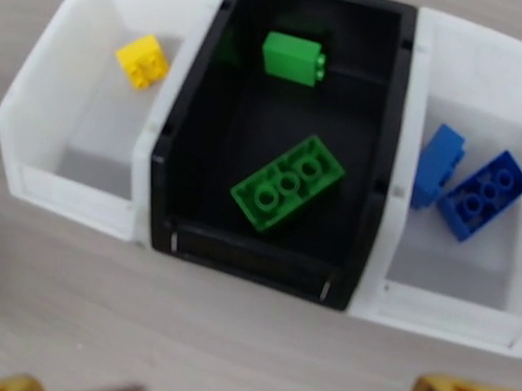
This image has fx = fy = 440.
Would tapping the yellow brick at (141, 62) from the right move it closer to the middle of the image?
no

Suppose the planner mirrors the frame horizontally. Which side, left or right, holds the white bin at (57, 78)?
right

